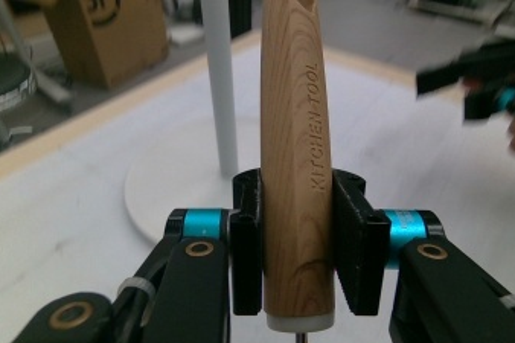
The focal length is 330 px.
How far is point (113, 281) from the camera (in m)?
0.265
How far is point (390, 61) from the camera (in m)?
2.038
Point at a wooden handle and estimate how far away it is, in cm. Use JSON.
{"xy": [296, 145], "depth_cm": 8.6}
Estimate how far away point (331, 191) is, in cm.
8.6
